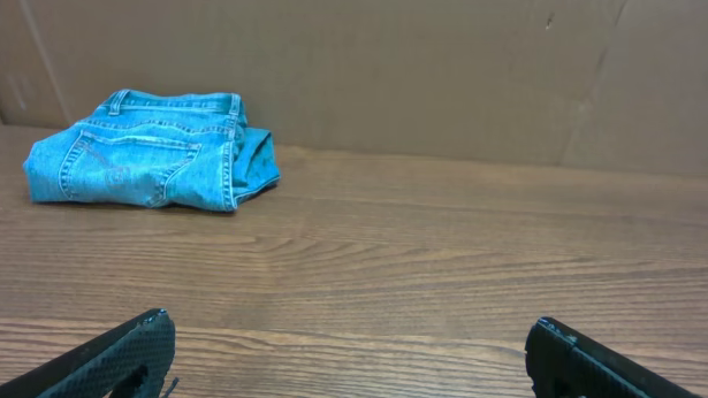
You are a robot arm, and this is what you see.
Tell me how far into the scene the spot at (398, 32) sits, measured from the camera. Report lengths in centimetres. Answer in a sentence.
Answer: The camera's distance to the spot at (398, 32) comes out to 52 cm.
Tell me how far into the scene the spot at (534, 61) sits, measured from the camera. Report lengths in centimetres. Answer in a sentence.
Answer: The camera's distance to the spot at (534, 61) comes out to 55 cm.
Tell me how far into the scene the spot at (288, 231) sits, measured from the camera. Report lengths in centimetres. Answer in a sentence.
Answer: The camera's distance to the spot at (288, 231) comes out to 41 cm.
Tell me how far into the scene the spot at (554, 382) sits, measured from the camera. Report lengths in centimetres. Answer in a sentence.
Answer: The camera's distance to the spot at (554, 382) comes out to 8 cm.
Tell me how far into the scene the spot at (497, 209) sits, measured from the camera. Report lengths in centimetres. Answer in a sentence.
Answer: The camera's distance to the spot at (497, 209) comes out to 49 cm.
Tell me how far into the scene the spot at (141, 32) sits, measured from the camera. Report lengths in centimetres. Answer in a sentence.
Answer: The camera's distance to the spot at (141, 32) comes out to 53 cm.
